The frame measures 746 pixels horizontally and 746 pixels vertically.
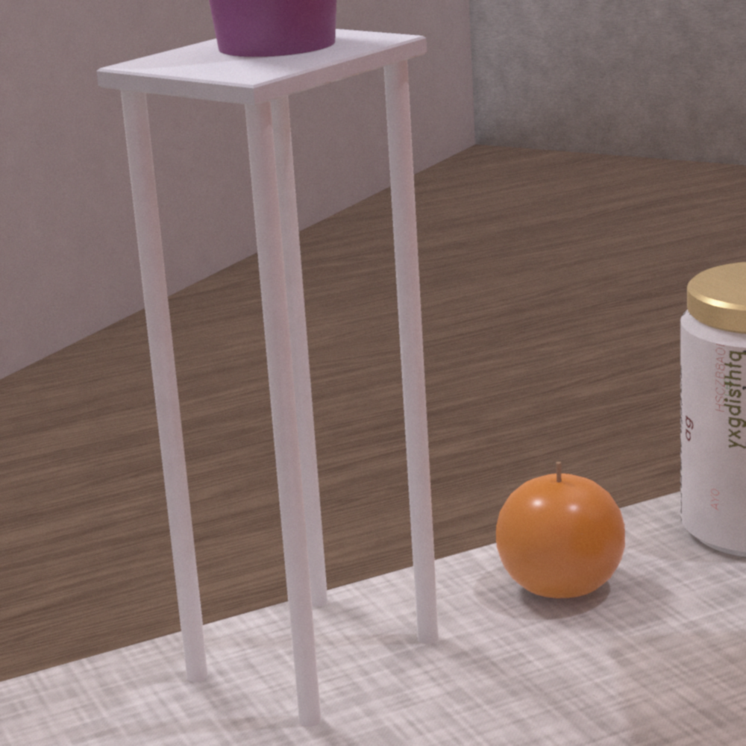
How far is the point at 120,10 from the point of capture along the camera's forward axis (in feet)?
11.390

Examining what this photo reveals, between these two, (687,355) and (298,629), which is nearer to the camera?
(298,629)

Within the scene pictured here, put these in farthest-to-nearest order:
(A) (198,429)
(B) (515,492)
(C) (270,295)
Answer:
(A) (198,429) > (B) (515,492) > (C) (270,295)

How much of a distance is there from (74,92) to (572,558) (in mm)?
2691

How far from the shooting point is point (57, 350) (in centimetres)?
344.4

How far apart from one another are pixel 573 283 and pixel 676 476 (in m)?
0.980

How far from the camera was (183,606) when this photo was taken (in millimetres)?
820

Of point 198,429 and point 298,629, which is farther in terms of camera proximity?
point 198,429

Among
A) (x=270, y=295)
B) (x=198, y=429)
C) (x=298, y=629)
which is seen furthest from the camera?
(x=198, y=429)

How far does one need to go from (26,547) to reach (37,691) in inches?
72.23

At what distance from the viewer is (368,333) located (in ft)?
11.249

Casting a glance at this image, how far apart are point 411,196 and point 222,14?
0.114 m

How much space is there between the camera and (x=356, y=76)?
13.957 ft

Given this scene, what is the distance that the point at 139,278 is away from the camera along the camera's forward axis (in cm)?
363.5

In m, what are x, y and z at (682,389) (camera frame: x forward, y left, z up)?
(0.919, -0.160, -0.009)

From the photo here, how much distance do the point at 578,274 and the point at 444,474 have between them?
1.024m

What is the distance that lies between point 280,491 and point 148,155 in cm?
15.2

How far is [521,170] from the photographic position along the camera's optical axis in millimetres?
4527

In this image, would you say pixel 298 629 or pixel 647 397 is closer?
pixel 298 629

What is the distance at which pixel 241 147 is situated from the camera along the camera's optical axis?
12.739ft

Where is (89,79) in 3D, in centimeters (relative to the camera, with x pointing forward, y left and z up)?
(341.9, 54.6, 56.5)

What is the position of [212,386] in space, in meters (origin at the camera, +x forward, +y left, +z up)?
(3.215, 0.291, -0.024)

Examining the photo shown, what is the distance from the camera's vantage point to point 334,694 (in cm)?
81.5
